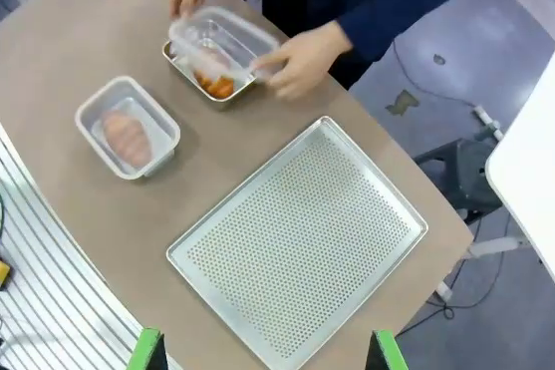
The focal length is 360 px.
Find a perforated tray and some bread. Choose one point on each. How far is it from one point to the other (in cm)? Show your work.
Perforated tray: pixel (292, 251), depth ≈ 64.0 cm
Bread: pixel (124, 132), depth ≈ 59.3 cm
Offset in the image plane ≈ 36.8 cm
Depth offset = 64.0 − 59.3 = 4.7 cm
Straight-line distance = √(offset in the image plane² + depth offset²) = √(36.8² + 4.7²) = 37.1 cm
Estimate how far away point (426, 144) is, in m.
1.720
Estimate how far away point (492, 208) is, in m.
1.275
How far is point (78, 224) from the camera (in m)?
0.603
